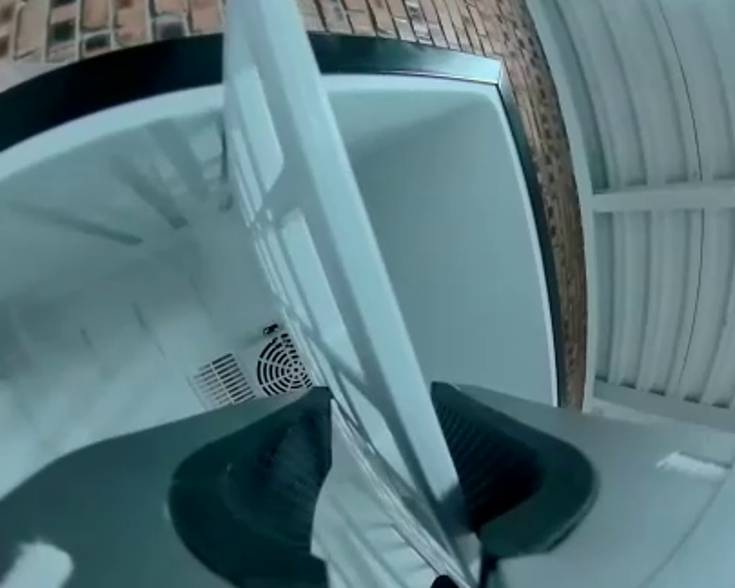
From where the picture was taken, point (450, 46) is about 519 mm away.
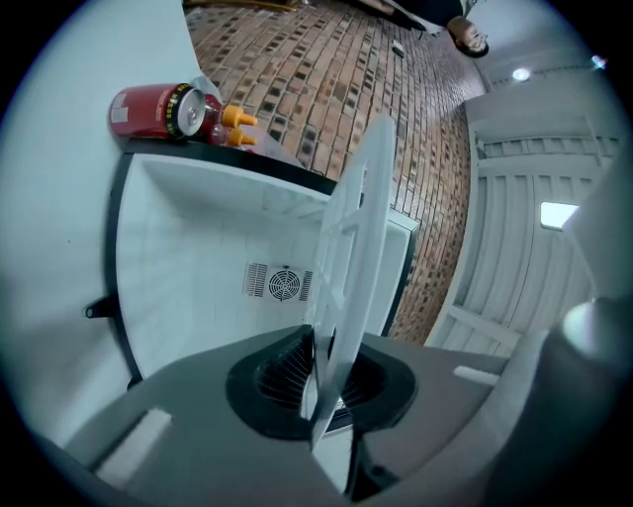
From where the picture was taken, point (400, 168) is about 608 mm away.
